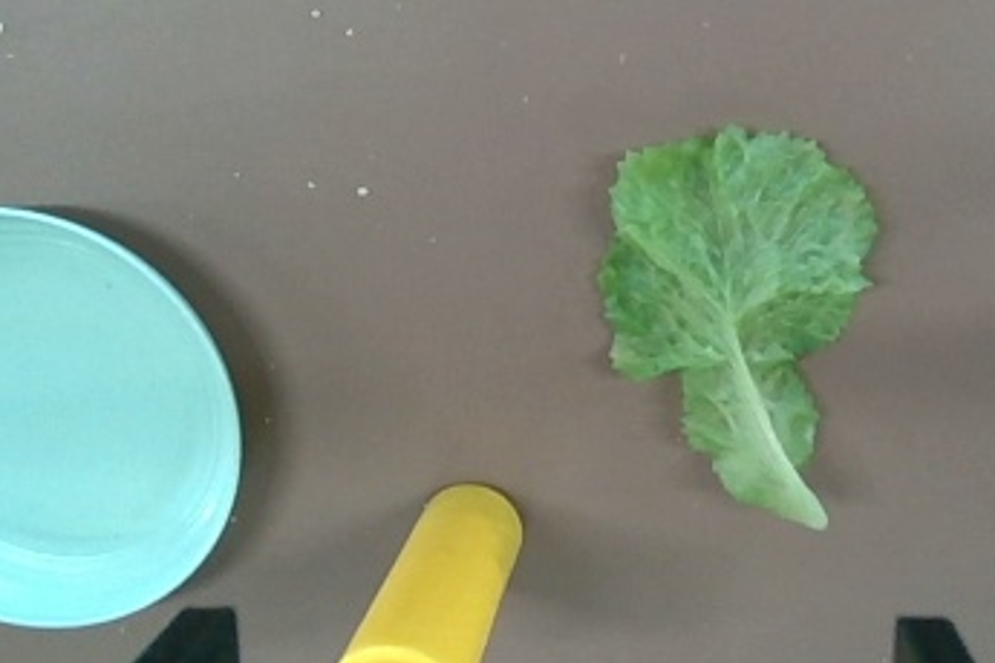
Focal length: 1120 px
**Question:** If the lettuce leaf slid a bit leftward in the camera's view, would the room between it and the gripper become smaller or larger?
**Answer:** smaller

**Question:** If the image were mirrored left to right before planning, on which side, right or left, would the lettuce leaf appear?
**Answer:** left

